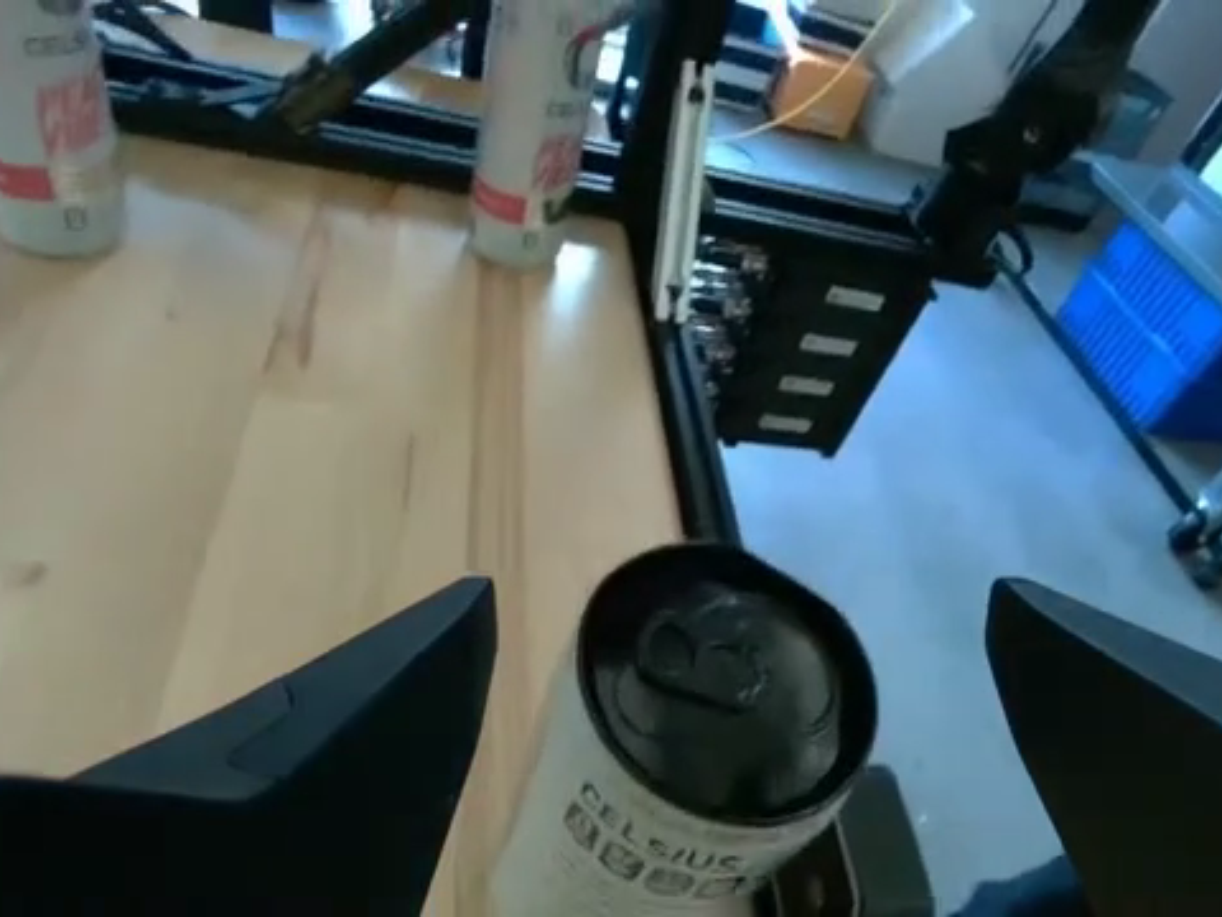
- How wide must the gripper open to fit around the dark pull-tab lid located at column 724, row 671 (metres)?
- 0.051m
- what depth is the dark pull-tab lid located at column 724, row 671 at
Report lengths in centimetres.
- 14.0cm
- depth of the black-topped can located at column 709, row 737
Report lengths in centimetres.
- 13.1cm
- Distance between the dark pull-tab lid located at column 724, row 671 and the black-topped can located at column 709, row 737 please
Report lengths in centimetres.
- 1.2cm
